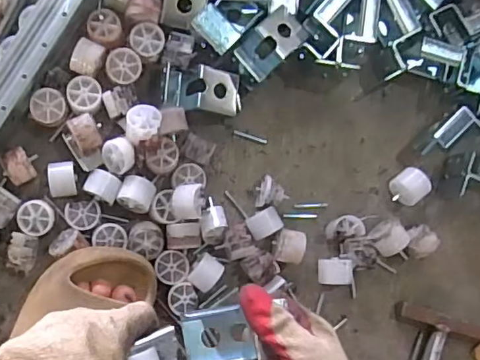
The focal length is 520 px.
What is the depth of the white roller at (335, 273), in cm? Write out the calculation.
Edge pixels: (317, 271), (353, 271)
Physical span ≈ 3.8 cm
Apparent span = 353 - 317 = 36 px
Depth = focal length · physical span / apparent span = 520 · 3.8 / 36 = 54.9 cm
